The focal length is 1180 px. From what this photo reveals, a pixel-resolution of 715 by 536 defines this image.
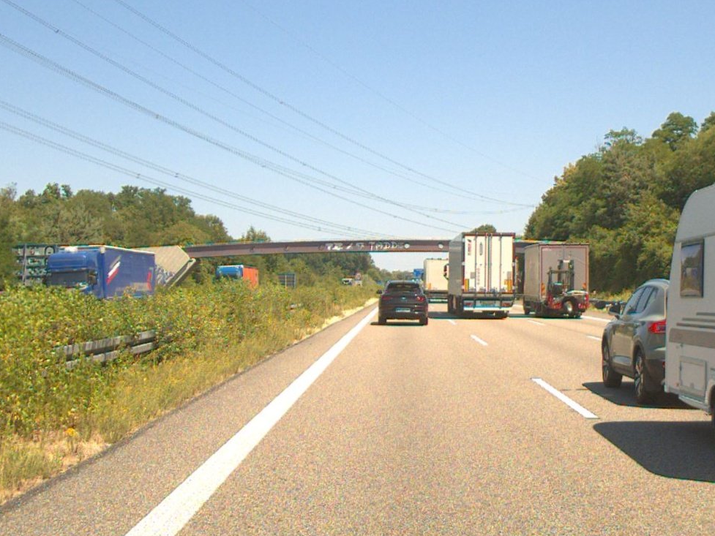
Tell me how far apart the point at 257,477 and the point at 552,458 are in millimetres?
2748

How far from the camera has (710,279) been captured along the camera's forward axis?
38.1 feet

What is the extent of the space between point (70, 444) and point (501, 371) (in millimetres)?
10921

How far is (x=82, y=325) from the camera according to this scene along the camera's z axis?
14857 millimetres

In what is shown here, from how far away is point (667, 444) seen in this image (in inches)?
452

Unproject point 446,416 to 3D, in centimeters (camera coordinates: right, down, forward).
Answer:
(105, 168, 1396)

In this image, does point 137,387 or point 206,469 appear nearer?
point 206,469

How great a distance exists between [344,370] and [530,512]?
13582 millimetres

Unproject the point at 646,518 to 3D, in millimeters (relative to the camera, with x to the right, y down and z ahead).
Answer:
(1932, 1595, 7785)

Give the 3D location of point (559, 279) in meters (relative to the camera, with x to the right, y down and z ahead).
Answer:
(10.23, 0.57, 59.44)

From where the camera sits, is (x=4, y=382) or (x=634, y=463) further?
(x=4, y=382)

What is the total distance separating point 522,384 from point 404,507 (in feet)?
34.8

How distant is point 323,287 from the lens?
60412 millimetres

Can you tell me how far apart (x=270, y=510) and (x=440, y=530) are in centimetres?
137

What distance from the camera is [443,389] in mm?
17544

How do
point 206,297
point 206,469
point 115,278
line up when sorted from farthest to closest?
point 115,278 > point 206,297 > point 206,469

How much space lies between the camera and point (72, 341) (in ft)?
48.3

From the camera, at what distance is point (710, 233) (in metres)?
11.6

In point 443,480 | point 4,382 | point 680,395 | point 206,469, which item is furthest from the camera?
point 680,395

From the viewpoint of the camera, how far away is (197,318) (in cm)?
2092

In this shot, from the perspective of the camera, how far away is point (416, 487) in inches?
356

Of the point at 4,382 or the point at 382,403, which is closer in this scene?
the point at 4,382

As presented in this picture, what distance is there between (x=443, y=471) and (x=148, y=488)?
2.44 metres
